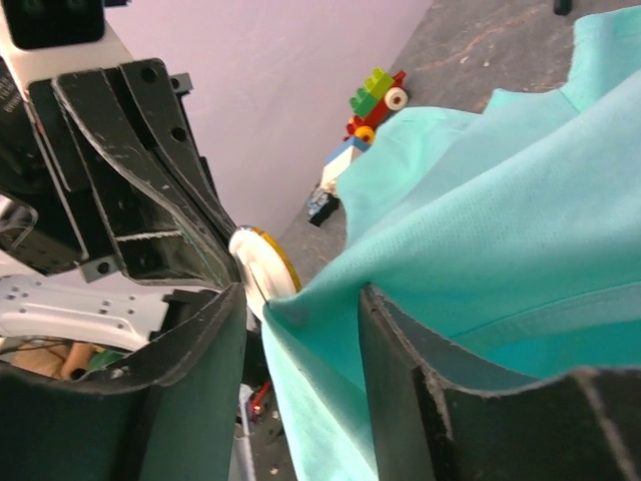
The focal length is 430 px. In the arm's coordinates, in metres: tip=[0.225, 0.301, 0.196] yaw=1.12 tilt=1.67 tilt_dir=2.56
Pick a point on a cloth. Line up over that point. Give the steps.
Cloth: at (540, 210)
Where the gripper would land: (301, 290)
Offset right in the image ≈ 0.066 m
Offset up in the image ≈ 0.019 m
Image right, in the arm's axes = (cos(yaw), sin(yaw)) = (cos(1.12), sin(1.12)) = (0.436, 0.900)
Image up, in the arm's axes = (-sin(yaw), cos(yaw)) = (-0.900, 0.436)
Move = offset right * image right + offset up * image up = 0.066 * (0.436, 0.900) + 0.019 * (-0.900, 0.436) = (0.012, 0.068) m
New position = tip + move = (0.225, 0.301) + (0.012, 0.068) = (0.237, 0.369) m
Distance to move = sqrt(0.012^2 + 0.068^2) = 0.069 m
Lined up already (within 0.02 m)? 0.069 >= 0.02, so no
